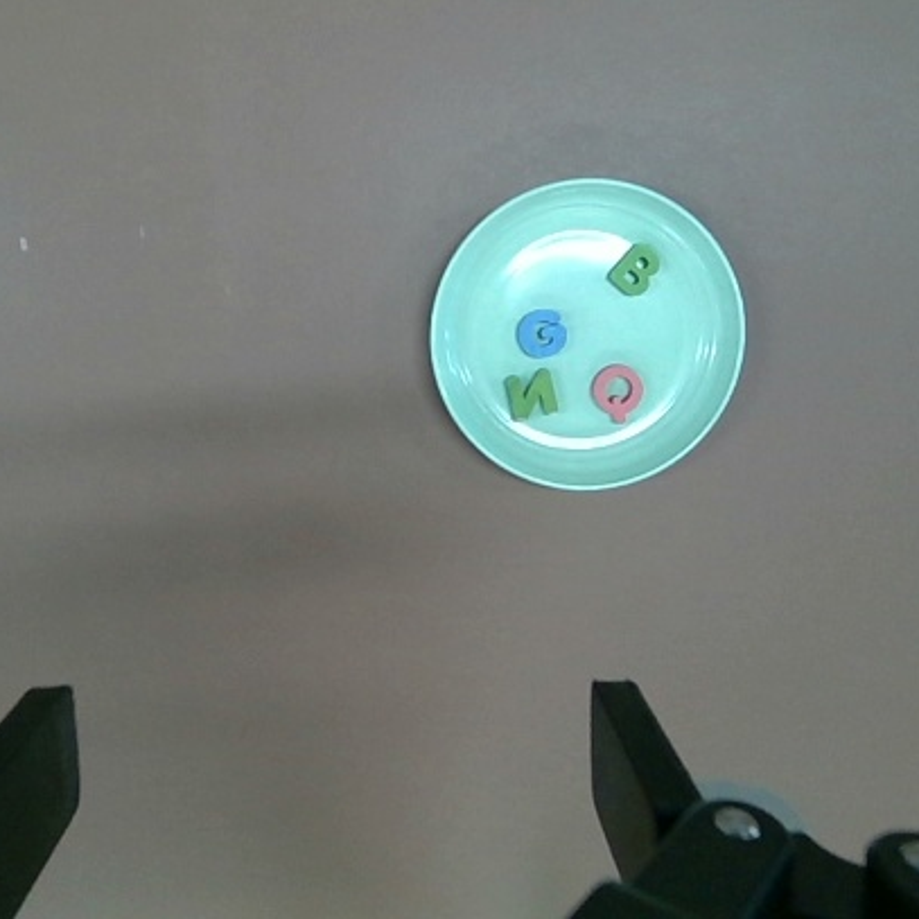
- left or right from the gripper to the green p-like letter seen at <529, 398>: right
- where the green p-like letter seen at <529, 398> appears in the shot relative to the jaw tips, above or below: above
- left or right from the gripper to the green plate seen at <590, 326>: right
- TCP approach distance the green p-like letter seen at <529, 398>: 41.2 centimetres
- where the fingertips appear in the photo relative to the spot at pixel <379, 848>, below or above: above
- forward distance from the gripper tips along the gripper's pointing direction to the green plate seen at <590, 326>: 41.6 centimetres
